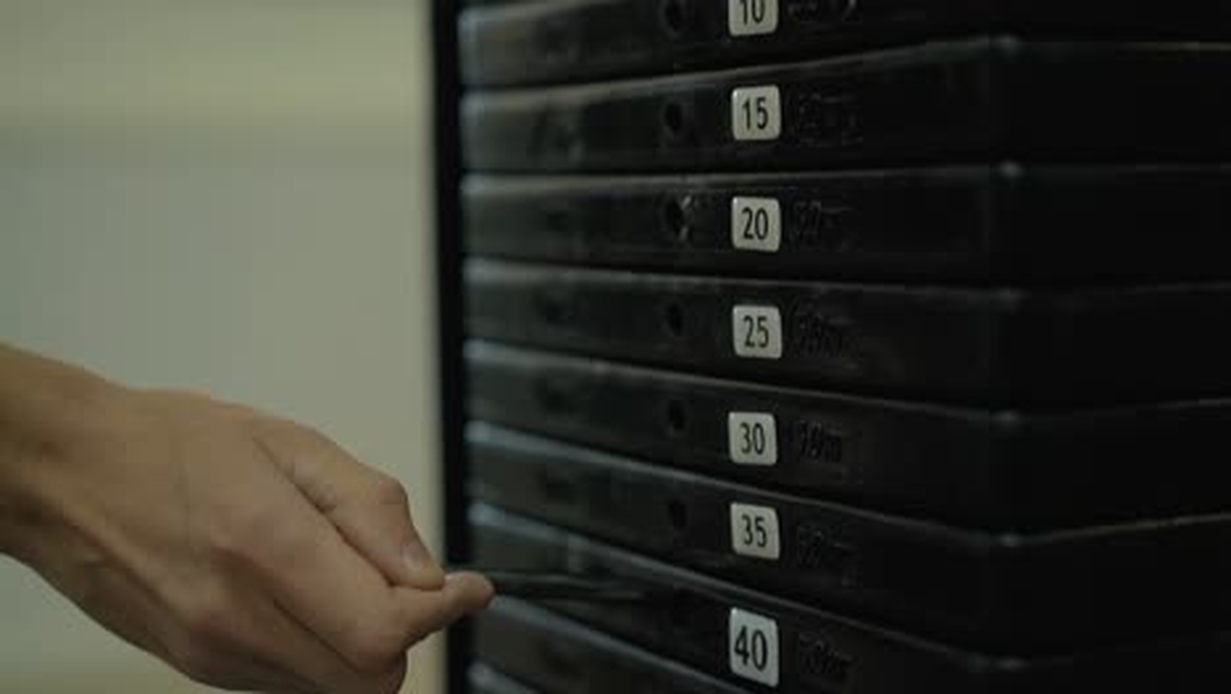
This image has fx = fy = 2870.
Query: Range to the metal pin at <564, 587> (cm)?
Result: The metal pin at <564, 587> sits about 73.5 cm away.
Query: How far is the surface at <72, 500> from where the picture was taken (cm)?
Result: Its depth is about 69.5 cm.
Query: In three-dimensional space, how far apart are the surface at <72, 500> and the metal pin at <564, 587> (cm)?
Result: Straight line: 12.7 cm.
